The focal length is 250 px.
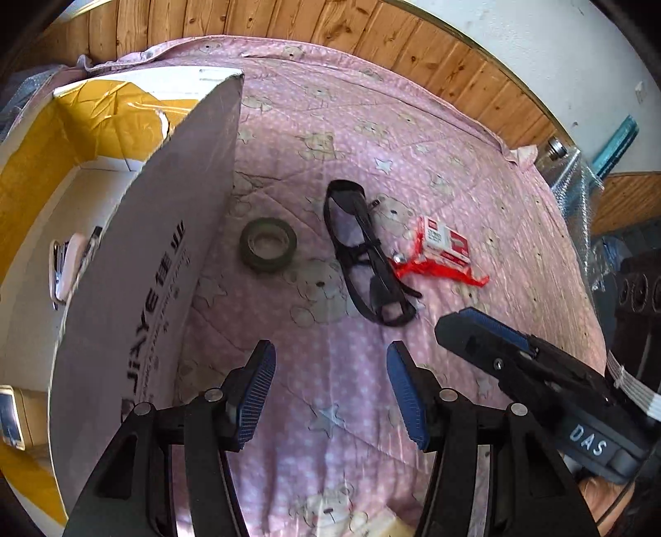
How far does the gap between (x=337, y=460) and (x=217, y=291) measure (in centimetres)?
15.8

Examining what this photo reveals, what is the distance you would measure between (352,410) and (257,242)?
6.06 inches

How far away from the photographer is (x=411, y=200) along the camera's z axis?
29.6 cm

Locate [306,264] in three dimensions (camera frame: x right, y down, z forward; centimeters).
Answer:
(-2.0, -1.3, 21.3)

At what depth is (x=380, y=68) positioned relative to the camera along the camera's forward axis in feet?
1.301

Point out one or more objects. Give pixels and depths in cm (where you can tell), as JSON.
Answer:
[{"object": "wooden headboard", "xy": [372, 37]}, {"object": "pink stapler", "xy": [63, 263]}, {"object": "white cardboard box", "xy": [137, 263], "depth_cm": 7.5}]

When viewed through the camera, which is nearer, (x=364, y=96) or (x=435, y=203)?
(x=435, y=203)

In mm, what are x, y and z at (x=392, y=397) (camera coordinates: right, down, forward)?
(51, 97, 188)

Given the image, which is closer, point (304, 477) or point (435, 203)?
point (304, 477)

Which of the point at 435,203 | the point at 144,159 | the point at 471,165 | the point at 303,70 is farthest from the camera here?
the point at 471,165

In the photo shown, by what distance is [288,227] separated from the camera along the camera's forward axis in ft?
0.701

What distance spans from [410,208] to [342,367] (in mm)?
204

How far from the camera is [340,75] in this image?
1.294ft

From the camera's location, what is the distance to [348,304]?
0.693 ft

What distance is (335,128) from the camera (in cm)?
31.2

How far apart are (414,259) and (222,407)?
0.206m

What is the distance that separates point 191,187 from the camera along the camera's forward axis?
11.1cm

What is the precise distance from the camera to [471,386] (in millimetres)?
214
